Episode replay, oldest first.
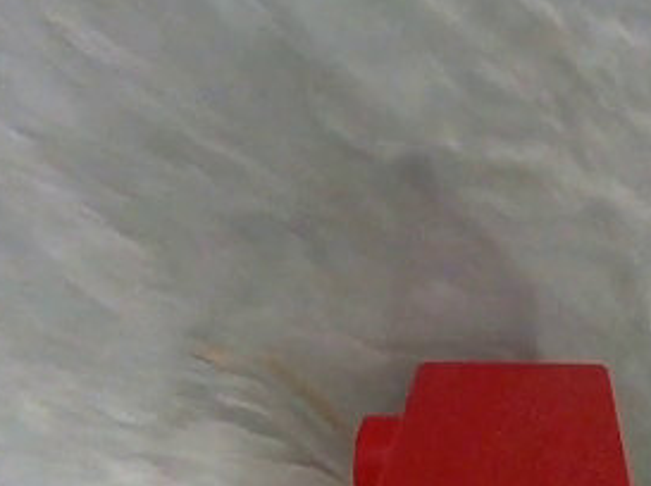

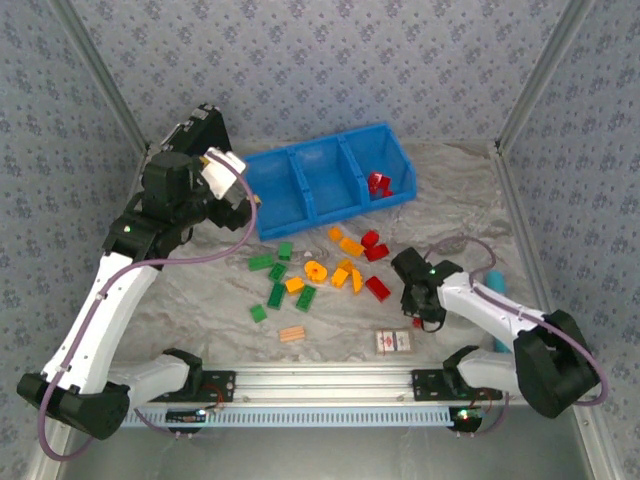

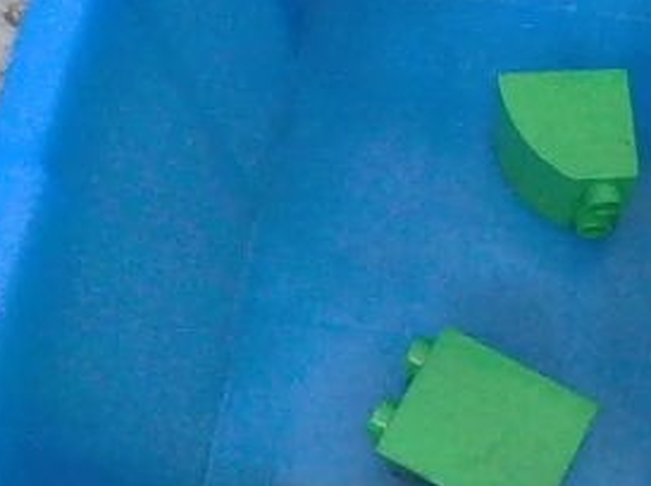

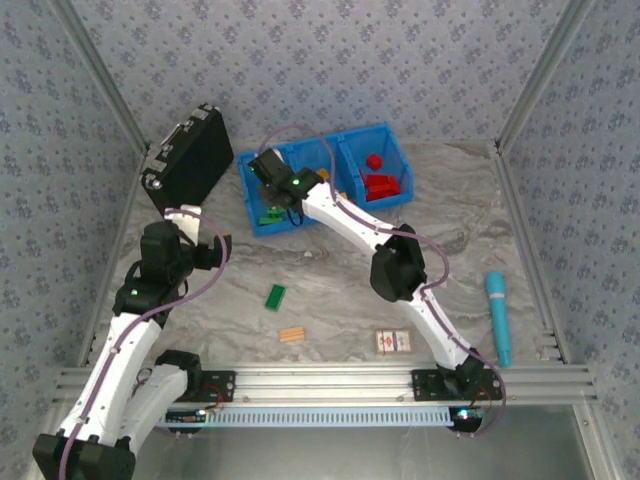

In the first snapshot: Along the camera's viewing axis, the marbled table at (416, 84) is 9.4 cm out.
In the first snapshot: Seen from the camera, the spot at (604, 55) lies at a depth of 9.2 cm.
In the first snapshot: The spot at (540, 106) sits 9.3 cm from the camera.
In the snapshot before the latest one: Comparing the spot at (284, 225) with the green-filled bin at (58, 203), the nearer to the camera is the green-filled bin at (58, 203).
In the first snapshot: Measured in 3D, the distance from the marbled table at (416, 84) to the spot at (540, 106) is 1.3 cm.
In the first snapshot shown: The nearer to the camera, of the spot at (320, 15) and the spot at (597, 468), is the spot at (597, 468).
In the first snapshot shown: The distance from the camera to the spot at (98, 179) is 9.9 cm.
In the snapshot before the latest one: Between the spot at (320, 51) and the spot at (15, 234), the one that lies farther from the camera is the spot at (320, 51).
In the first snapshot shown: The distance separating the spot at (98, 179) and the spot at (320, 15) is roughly 2.8 cm.
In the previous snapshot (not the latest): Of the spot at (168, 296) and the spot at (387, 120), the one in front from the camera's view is the spot at (168, 296).
